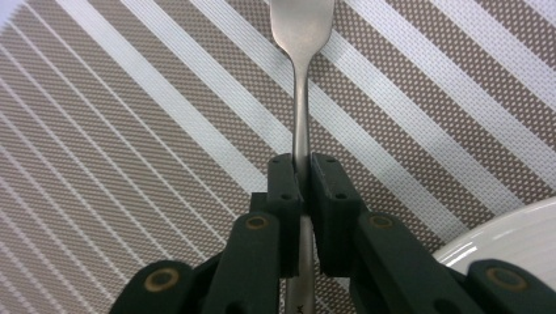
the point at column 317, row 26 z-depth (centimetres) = 10.4
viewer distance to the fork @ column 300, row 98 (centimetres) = 10.2
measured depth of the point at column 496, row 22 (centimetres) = 12.1
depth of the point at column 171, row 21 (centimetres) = 14.1
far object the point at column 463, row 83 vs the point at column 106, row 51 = point at column 106, row 51
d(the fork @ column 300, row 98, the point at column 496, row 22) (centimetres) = 9.5
